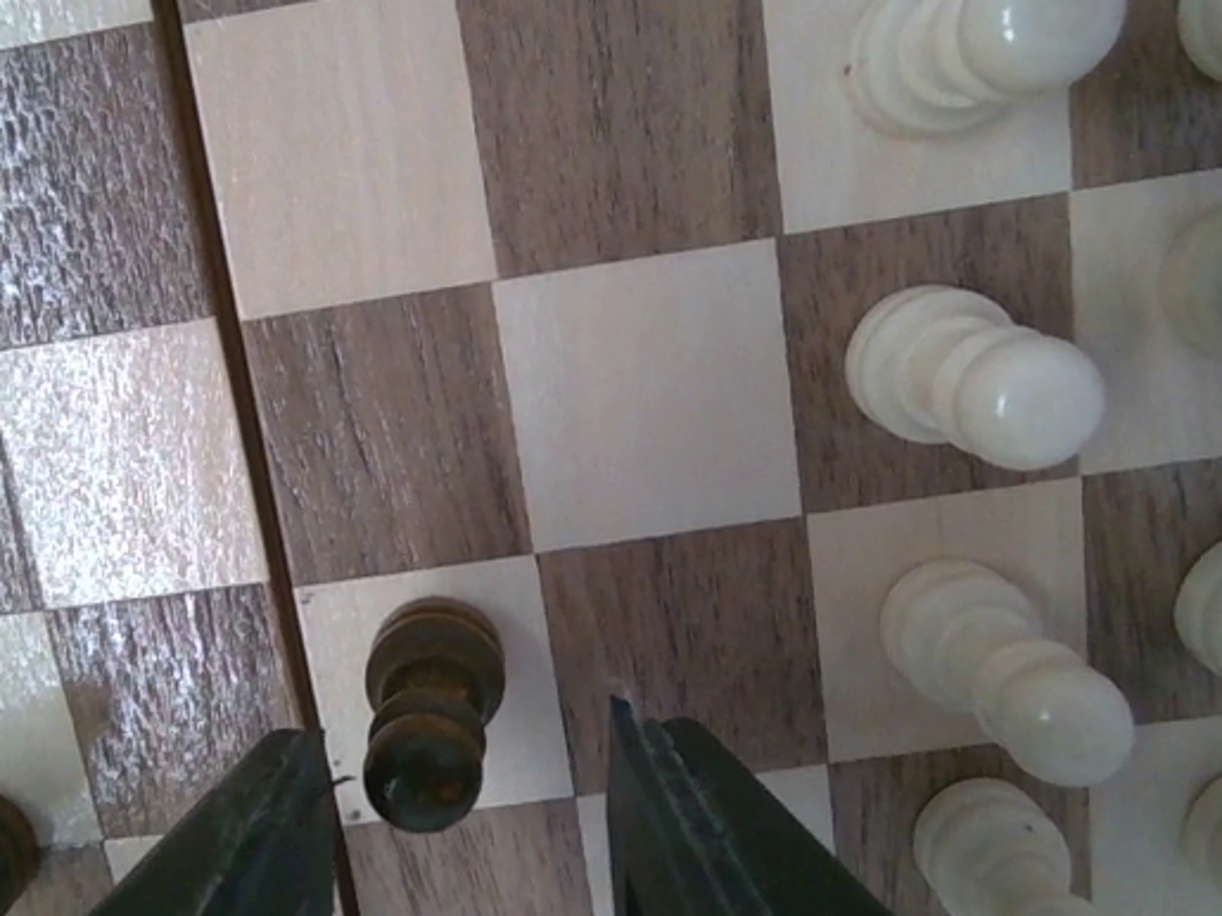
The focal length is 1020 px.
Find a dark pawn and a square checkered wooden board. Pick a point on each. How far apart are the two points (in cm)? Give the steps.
Dark pawn: at (433, 660), depth ≈ 10.6 cm
Square checkered wooden board: at (259, 297), depth ≈ 10.9 cm
Difference in the image plane ≈ 4.3 cm
Depth difference = 10.9 - 10.6 = 0.3 cm
Straight-line distance = √(difference in the image plane² + depth difference²) = √(4.3² + 0.3²) = 4.3 cm
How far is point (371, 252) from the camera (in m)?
0.108
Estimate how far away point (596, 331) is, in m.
0.109
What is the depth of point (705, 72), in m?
0.103
